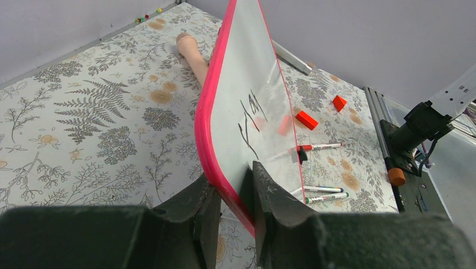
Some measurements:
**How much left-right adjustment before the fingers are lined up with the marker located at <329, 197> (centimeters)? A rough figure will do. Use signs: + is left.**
-16

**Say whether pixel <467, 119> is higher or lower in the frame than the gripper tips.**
higher

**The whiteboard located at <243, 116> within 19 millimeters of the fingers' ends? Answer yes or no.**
no

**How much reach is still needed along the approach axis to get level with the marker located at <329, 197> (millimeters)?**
112

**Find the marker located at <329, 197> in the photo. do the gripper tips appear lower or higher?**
higher

